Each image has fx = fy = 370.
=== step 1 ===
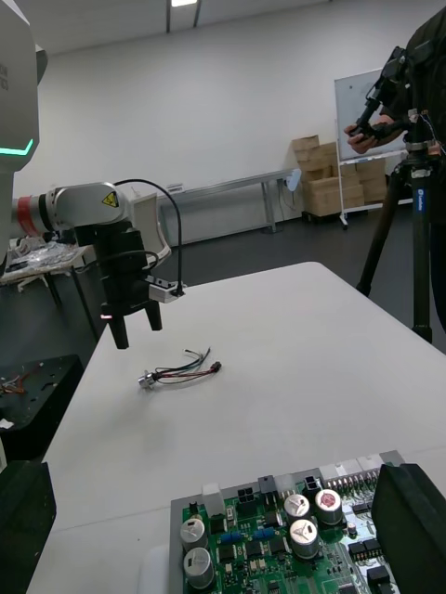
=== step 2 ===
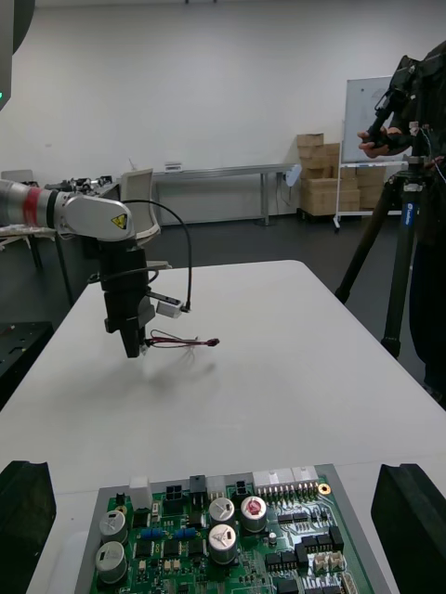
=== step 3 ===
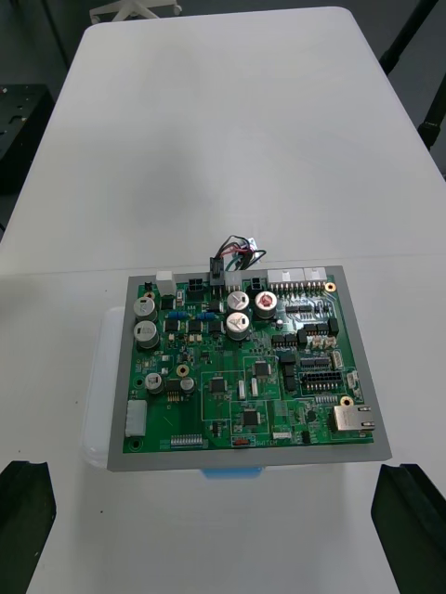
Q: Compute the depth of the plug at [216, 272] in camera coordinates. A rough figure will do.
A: About 0.3 m.
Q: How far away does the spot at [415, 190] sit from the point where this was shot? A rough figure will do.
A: About 0.6 m.
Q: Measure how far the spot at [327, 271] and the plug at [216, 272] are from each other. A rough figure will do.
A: About 0.1 m.
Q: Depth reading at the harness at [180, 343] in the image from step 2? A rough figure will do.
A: About 0.8 m.
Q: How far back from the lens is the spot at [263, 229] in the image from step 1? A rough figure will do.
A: About 5.2 m.
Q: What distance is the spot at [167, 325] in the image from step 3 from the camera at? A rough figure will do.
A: About 0.3 m.
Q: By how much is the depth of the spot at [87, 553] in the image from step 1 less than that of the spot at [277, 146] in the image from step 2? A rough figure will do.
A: 4.2 m.
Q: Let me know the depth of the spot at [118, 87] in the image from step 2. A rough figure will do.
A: About 4.3 m.
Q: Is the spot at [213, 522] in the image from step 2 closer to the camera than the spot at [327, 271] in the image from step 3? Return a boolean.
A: True
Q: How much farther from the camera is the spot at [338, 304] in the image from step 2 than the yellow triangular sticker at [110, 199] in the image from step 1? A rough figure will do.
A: 0.3 m.
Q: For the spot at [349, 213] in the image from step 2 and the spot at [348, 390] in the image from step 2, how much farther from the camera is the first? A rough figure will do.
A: About 4.1 m.
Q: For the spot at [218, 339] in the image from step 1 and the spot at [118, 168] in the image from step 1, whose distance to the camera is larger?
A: The spot at [118, 168] in the image from step 1.
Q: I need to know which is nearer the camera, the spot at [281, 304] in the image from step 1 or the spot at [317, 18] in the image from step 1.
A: The spot at [281, 304] in the image from step 1.
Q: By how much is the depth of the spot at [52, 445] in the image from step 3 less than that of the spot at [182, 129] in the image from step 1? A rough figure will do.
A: 4.1 m.
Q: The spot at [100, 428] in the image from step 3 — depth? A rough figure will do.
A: About 0.3 m.
